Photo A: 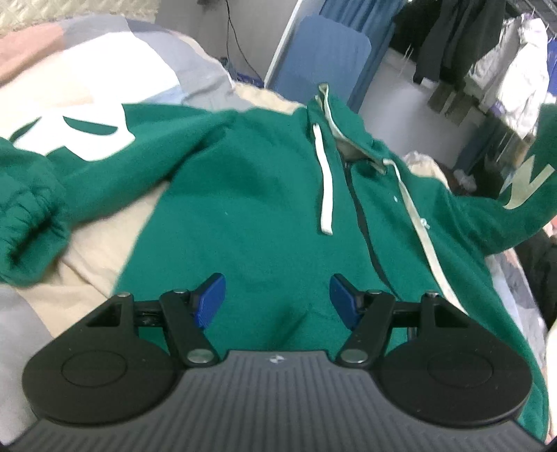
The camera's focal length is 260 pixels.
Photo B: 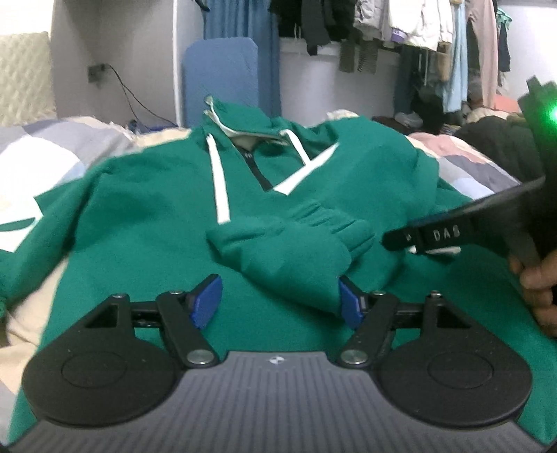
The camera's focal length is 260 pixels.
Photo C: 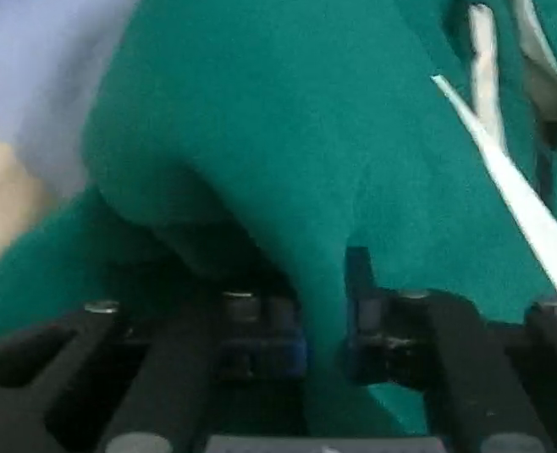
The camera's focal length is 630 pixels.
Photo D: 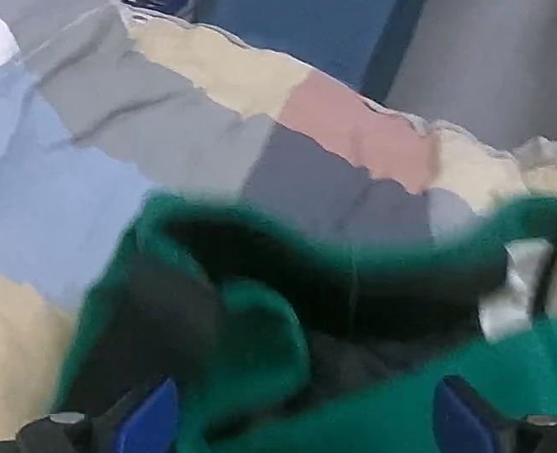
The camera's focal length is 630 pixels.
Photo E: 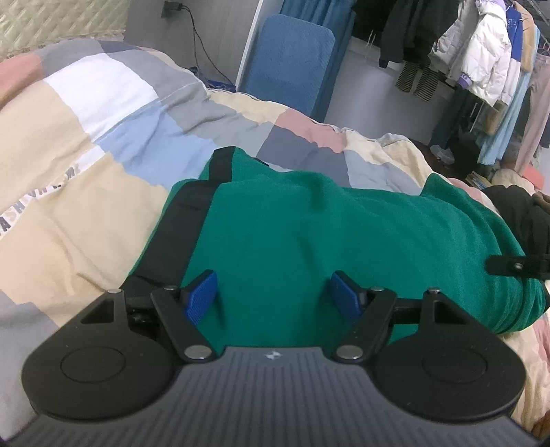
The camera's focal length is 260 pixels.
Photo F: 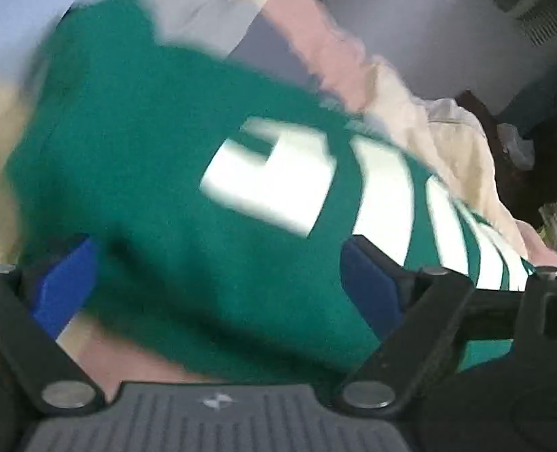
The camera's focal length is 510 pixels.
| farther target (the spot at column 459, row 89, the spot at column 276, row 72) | the spot at column 459, row 89 |
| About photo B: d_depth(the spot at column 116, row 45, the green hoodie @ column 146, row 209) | 0.684 metres |
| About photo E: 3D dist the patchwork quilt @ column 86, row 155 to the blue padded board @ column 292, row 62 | 1.142 metres |
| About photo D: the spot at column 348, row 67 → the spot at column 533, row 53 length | 1.206 metres |
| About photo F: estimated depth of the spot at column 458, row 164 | 0.673 metres |
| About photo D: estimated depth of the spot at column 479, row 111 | 2.358 metres |
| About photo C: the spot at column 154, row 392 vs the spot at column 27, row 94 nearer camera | the spot at column 154, row 392 |
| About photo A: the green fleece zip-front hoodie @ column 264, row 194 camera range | 0.277 metres |
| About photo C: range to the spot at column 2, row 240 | 0.184 metres |
